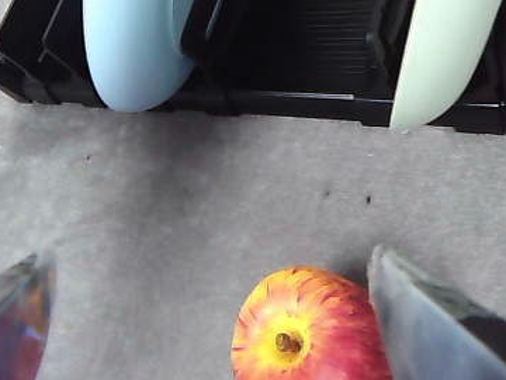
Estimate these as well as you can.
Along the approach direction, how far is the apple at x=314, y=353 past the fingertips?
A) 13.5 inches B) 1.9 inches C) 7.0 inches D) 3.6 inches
D
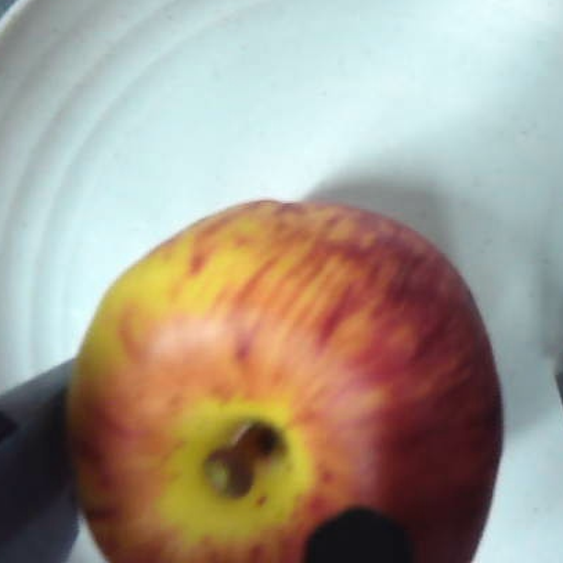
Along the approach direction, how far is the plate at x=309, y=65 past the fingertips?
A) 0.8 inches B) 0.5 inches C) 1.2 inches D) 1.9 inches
C
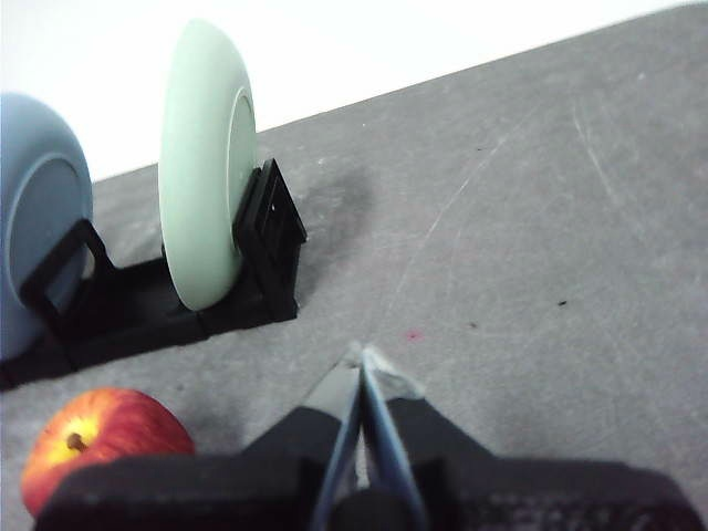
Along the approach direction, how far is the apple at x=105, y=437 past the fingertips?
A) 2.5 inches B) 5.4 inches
A
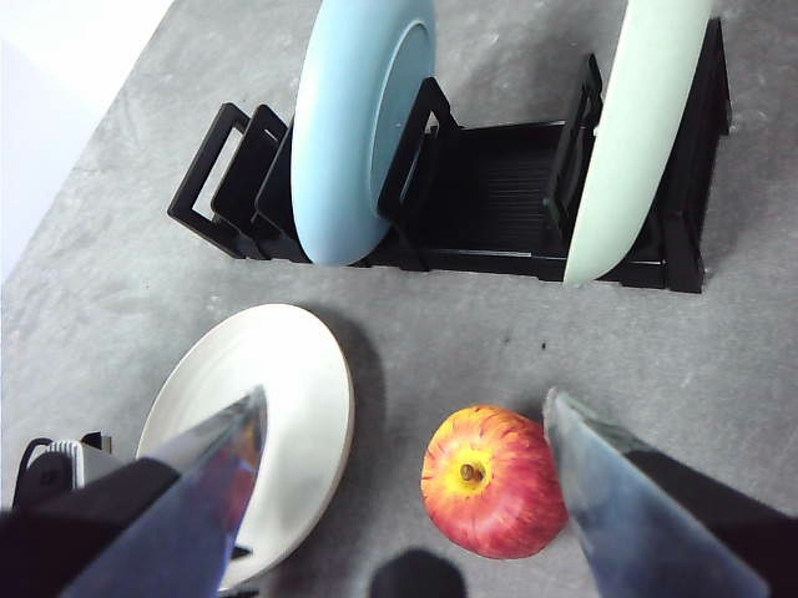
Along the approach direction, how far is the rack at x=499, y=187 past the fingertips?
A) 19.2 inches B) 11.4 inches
B
